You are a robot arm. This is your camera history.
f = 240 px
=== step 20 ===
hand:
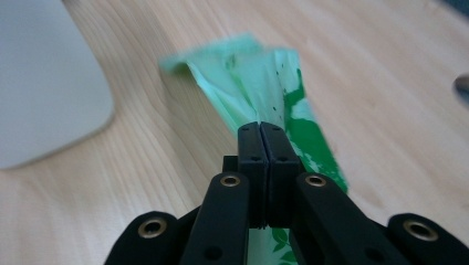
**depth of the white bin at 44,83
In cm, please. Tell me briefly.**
22.0 cm.

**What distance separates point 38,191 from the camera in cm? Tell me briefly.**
17.7 cm.

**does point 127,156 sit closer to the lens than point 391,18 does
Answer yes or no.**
Yes

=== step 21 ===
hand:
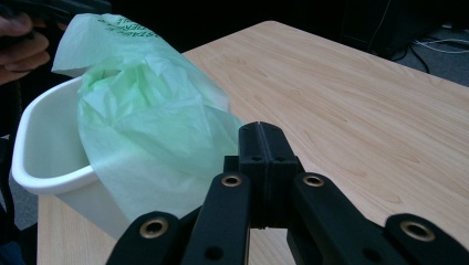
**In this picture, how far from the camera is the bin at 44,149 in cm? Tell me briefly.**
Maybe 16.8 cm.

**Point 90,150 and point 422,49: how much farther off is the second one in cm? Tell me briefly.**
Roughly 142.7 cm farther from the camera.

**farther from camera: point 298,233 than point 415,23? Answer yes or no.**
No

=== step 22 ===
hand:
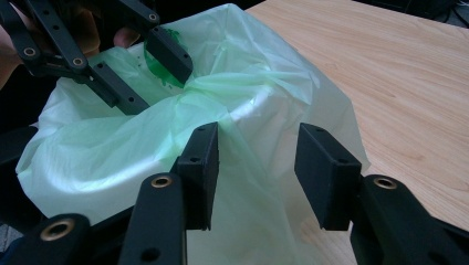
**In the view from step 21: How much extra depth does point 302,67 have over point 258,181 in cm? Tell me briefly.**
38.4 cm, approximately.

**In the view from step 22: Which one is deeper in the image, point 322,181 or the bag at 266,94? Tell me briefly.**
The bag at 266,94 is further away.

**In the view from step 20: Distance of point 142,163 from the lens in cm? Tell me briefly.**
It's about 19.0 cm away.

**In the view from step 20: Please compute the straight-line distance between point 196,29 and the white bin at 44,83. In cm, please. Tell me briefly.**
Roughly 15.5 cm.

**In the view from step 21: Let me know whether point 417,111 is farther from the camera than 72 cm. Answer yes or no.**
No

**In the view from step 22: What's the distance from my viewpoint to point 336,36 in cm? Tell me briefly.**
I'd estimate 42.1 cm.

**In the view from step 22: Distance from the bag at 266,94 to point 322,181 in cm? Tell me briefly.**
I get 5.5 cm.

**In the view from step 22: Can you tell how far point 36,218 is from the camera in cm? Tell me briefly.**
Point 36,218 sits about 45.9 cm away.

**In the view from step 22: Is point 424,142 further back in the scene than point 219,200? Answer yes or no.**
Yes

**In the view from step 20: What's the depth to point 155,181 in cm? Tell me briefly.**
About 18.4 cm from the camera.

